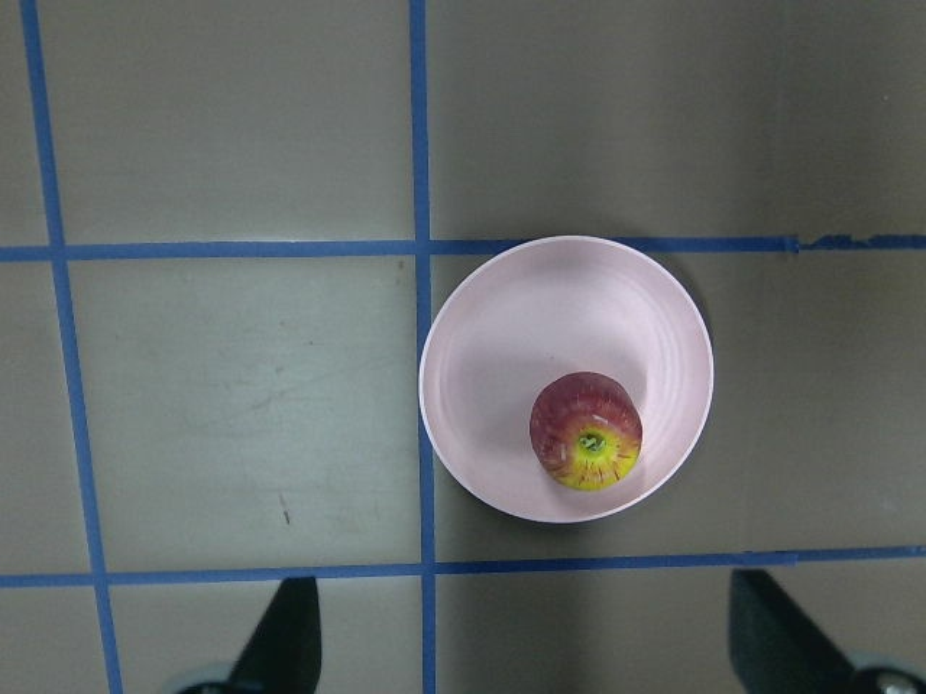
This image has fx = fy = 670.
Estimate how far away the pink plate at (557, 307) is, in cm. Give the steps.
Actual span ≈ 19.9 cm
Edges: (420, 378), (712, 378)
Span in the image = 712 − 420 = 292 px
Distance from the camera = focal length × actual span ÷ span in the image = 670 × 19.9 ÷ 292 = 45.7 cm
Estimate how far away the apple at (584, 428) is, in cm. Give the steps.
Actual span ≈ 7.3 cm
Edges: (560, 379), (611, 483)
Span in the image = √((611 − 560)² + (483 − 379)²) = 116 px
Distance from the camera = focal length × actual span ÷ span in the image = 670 × 7.3 ÷ 116 = 42.2 cm
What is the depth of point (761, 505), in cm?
50.7
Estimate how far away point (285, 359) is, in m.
0.466
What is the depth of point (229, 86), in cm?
42.7
